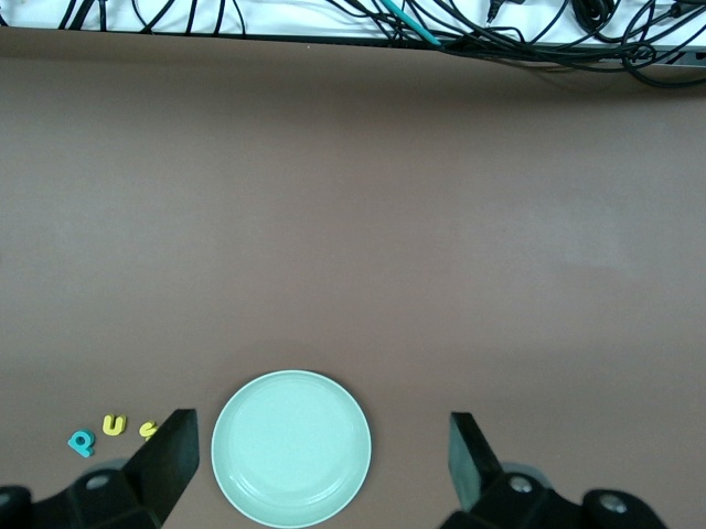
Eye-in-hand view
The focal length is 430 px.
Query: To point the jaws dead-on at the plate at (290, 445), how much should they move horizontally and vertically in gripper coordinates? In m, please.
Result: 0.070 to the left / 0.215 down
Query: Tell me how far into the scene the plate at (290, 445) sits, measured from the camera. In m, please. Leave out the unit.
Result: 0.549
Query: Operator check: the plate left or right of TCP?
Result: left
